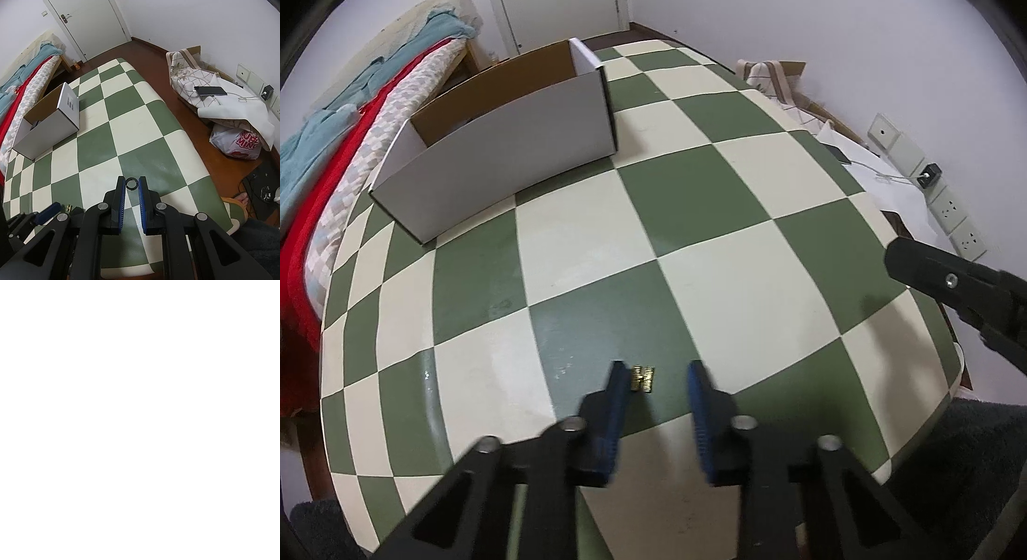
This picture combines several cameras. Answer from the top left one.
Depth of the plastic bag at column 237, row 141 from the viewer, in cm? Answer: 43.6 centimetres
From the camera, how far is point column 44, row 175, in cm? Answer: 22.0 centimetres
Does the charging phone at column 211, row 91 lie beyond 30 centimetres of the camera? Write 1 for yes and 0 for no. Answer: 1
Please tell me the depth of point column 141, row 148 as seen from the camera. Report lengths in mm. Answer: 195 millimetres
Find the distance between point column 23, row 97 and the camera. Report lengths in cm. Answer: 62.2 centimetres
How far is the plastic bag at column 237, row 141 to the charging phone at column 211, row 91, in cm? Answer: 25.6 centimetres
